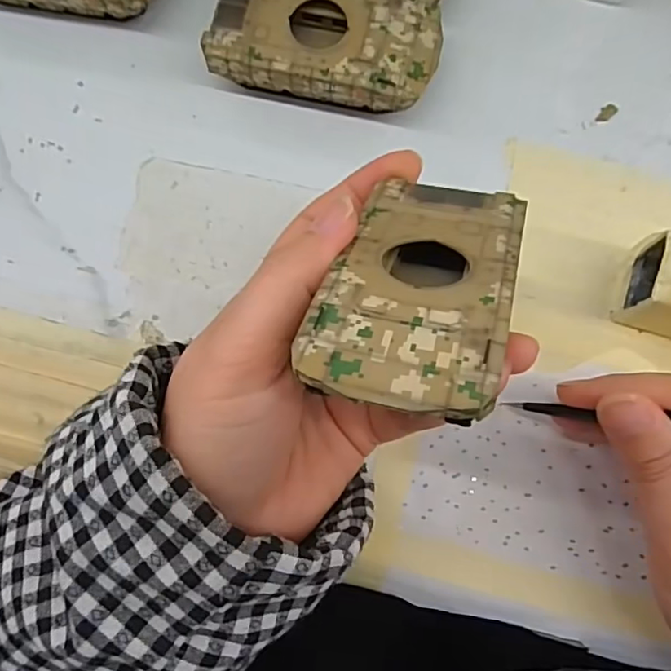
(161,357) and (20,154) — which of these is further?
(20,154)

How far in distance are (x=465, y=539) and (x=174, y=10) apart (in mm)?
277

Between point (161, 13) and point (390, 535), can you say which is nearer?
point (390, 535)

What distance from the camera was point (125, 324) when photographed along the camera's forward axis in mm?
255

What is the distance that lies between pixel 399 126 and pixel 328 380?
0.586ft

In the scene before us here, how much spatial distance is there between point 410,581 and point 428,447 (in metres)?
0.055

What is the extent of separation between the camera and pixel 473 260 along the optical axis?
0.555ft

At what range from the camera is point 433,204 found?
191 mm

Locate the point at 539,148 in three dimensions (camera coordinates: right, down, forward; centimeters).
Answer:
(9.1, -8.2, 27.5)

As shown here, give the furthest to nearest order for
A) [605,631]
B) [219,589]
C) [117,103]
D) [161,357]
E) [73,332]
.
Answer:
[117,103] → [73,332] → [605,631] → [161,357] → [219,589]

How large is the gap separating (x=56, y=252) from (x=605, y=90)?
25.9cm

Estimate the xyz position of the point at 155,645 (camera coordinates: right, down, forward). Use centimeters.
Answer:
(-5.3, 9.1, 16.2)

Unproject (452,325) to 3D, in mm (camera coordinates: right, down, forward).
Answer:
(29, -1, 146)

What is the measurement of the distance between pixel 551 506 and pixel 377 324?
138 mm

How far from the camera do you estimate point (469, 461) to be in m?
0.240

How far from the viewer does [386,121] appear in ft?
0.914

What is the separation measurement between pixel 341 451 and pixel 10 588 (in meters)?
0.117

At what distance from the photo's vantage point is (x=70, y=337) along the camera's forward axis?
0.827 ft

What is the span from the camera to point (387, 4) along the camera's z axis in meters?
0.265

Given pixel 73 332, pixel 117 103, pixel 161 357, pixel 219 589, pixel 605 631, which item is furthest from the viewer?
pixel 117 103

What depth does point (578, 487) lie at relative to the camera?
23.8cm

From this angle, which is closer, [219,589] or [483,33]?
[219,589]

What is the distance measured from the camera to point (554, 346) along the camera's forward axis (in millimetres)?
251
